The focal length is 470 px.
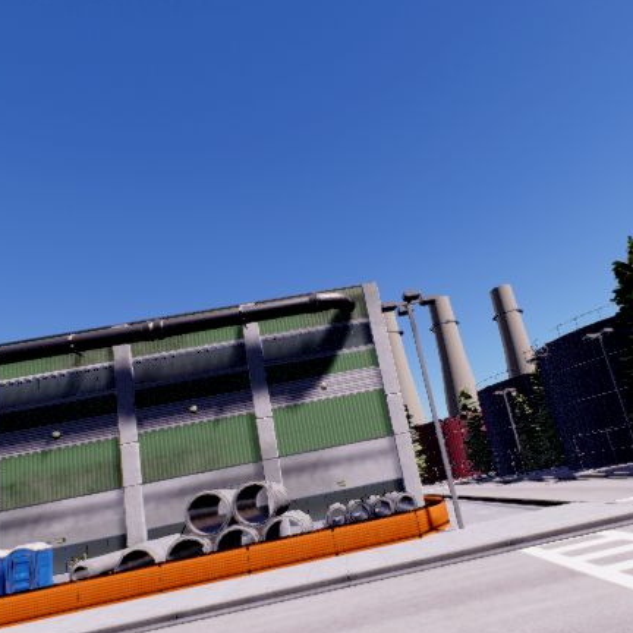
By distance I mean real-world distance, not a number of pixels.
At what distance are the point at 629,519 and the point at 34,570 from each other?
2739 cm

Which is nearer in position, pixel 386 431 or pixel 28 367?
pixel 386 431

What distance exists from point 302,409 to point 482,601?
20.3 meters

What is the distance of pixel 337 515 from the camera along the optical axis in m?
26.2

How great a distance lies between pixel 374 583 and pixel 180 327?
66.8ft

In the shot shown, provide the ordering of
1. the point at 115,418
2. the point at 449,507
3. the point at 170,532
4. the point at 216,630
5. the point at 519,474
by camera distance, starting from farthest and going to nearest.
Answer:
the point at 519,474 → the point at 449,507 → the point at 115,418 → the point at 170,532 → the point at 216,630

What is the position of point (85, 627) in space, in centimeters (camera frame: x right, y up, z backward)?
(-679, -926, -1353)

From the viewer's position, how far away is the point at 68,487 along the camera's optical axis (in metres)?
27.5

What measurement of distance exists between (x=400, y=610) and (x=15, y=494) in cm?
2667

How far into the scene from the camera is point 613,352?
38.1 metres

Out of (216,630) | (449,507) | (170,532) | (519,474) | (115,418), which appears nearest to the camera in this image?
(216,630)

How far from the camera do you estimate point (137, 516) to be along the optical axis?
2653 centimetres

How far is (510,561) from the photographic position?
11.4 m

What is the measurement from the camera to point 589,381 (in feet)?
129

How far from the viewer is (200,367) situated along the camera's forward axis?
98.0 feet

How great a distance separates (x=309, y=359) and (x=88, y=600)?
660 inches

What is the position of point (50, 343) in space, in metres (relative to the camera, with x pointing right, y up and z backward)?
(-15.39, -1.82, -28.90)

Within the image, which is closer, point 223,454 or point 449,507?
point 223,454

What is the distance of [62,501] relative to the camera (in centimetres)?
2724

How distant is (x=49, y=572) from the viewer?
82.8 feet

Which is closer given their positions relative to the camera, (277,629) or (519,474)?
(277,629)

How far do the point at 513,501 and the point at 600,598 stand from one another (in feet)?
65.2

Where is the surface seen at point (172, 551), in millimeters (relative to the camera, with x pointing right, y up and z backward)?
(-6346, -10504, -20329)
